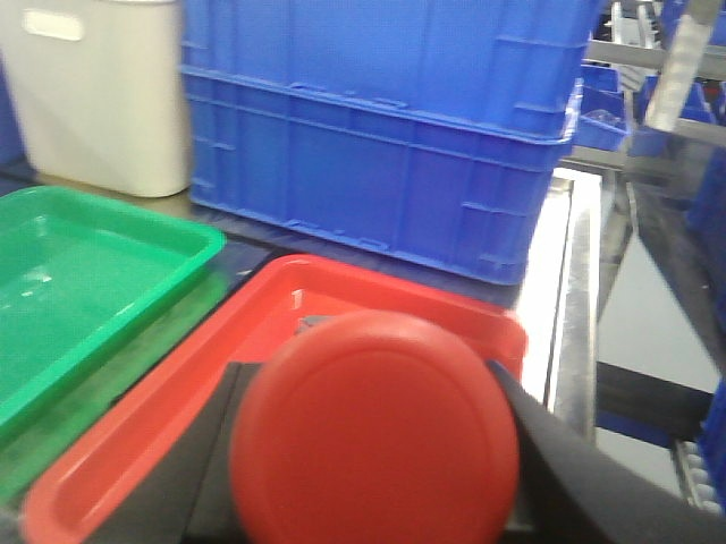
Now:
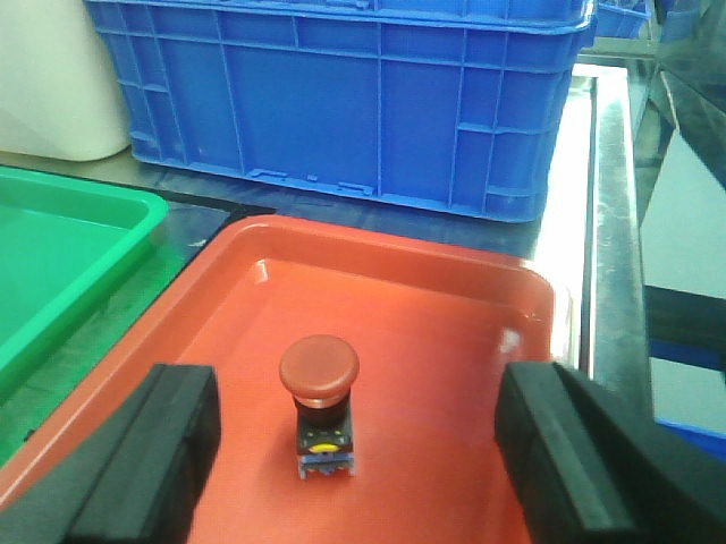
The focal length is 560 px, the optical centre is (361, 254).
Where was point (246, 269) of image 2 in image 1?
[286, 295]
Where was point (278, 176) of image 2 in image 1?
[311, 227]
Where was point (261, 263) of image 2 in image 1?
[298, 292]
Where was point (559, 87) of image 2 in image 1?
[542, 184]
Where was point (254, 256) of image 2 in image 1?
[293, 286]
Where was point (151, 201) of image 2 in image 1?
[212, 235]
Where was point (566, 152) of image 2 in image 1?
[545, 236]
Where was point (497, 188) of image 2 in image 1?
[488, 255]
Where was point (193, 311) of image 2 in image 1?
[245, 320]
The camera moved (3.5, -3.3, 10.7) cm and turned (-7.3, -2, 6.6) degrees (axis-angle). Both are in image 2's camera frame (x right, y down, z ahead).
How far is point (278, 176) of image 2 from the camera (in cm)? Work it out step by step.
Same point in image 1: (311, 227)
Lens distortion: small
Corrected for the turn = (311, 227) rotated by (7.3, 2, -6.6) degrees = (323, 160)
Parallax in x = 323 − 278 = 45 px
Pixels from centre = 323 − 361 = -38 px
Depth = (focal length × move right − pixels from centre × move ahead) / parallax = (560 × 3.5 − (-38) × 10.7) / 45 = (1960 − (-406.6)) / 45 = 2366.6 / 45 = 52.6 cm
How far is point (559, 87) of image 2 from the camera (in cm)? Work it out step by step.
Same point in image 1: (542, 184)
Lens distortion: small
Corrected for the turn = (542, 184) rotated by (7.3, 2, -6.6) degrees = (555, 86)
Parallax in x = 555 − 559 = -4 px, too small to triangulate
Depth by eye ≈ 41.1 cm
